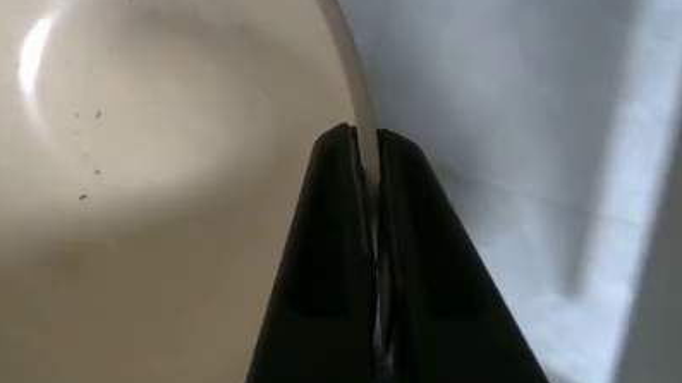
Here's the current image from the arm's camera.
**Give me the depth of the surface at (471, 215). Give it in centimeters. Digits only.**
67

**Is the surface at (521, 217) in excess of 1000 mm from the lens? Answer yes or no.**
No.

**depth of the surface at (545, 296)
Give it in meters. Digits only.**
0.71

